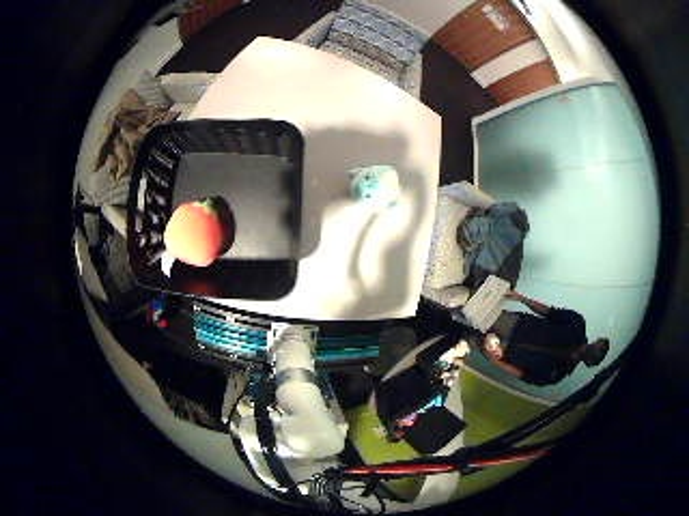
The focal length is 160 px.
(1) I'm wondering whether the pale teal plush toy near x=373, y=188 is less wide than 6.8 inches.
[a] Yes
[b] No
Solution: a
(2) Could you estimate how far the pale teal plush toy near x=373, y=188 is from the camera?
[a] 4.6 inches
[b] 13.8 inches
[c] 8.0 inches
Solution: b
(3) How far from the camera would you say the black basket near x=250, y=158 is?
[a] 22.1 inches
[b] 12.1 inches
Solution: b
